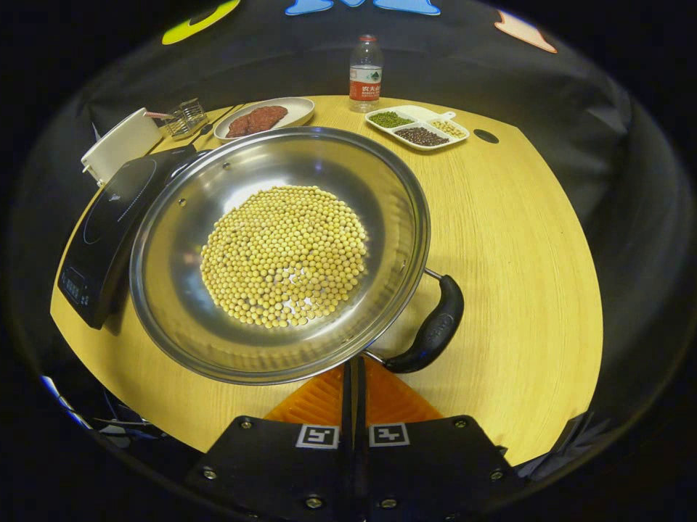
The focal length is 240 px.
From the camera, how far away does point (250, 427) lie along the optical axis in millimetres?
62

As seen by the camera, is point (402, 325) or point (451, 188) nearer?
point (402, 325)

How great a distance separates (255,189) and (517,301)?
32.1 cm

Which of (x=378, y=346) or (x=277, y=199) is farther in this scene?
(x=277, y=199)

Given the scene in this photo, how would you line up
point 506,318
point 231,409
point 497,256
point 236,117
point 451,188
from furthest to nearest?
1. point 236,117
2. point 451,188
3. point 497,256
4. point 506,318
5. point 231,409

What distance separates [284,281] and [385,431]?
157 millimetres

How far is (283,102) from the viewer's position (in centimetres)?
40.8

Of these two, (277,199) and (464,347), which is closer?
(464,347)

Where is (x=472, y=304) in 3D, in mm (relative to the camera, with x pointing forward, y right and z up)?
(198, 119, -48)

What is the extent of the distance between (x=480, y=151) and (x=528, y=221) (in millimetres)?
175

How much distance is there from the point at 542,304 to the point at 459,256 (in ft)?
0.41

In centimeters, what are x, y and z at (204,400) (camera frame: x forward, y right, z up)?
(15.4, -14.1, -15.2)

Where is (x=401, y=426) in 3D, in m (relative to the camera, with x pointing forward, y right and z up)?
(0.066, 0.020, -0.071)

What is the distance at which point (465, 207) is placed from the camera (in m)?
0.26

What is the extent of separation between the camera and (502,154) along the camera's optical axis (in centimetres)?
32.0

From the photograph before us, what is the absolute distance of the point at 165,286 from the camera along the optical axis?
0.17 metres

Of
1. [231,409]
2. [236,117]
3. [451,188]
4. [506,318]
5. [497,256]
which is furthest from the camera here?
[236,117]

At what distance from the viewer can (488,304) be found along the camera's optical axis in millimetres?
197

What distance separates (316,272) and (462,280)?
0.14 meters

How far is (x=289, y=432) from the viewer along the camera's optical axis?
0.06 metres

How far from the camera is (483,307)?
0.643 feet

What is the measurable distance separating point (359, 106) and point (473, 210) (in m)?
0.34

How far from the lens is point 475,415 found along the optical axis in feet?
0.47
